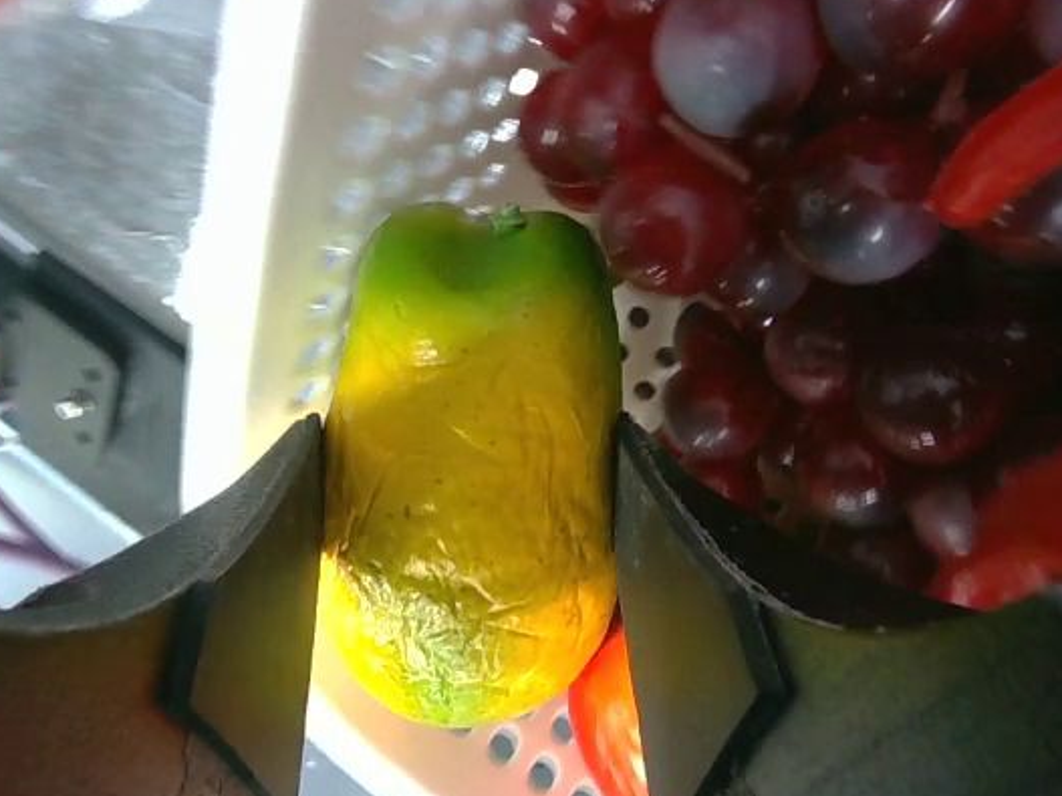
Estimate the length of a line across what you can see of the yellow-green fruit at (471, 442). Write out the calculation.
Physical size: about 8.6 cm
Opposite edges: (465, 727), (476, 215)
Size in the image = sqrt((476 - 465)^2 + (727 - 215)^2) = 512 px
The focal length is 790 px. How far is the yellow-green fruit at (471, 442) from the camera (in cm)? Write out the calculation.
Distance from the camera = focal length * physical size / size in the image = 790 * 8.6 / 512 = 13.3 cm
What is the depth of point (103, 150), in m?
0.25
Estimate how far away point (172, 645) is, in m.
0.07
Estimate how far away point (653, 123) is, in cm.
10.7
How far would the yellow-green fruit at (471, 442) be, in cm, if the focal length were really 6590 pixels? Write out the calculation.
Distance from the camera = focal length * physical size / size in the image = 6590 * 8.6 / 512 = 110.7 cm
